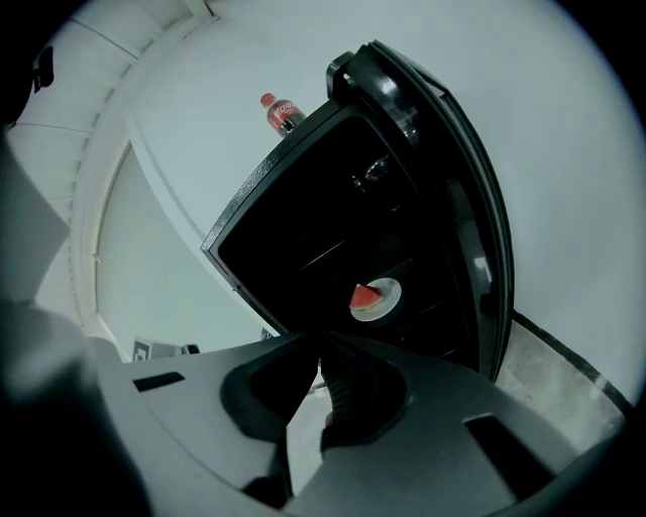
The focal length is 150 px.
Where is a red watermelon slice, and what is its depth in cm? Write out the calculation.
Location: (366, 297)
Endpoints: (353, 296), (378, 302)
Size in pixels = sqrt((378 - 353)^2 + (302 - 296)^2) = 26 px
Actual size: about 6.9 cm
Distance from the camera = focal length * actual size / size in pixels = 150 * 6.9 / 26 = 39.8 cm
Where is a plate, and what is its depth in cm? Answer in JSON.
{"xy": [389, 288], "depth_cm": 39.6}
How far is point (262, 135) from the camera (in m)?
0.447
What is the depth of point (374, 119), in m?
0.130
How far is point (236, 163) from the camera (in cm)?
49.0
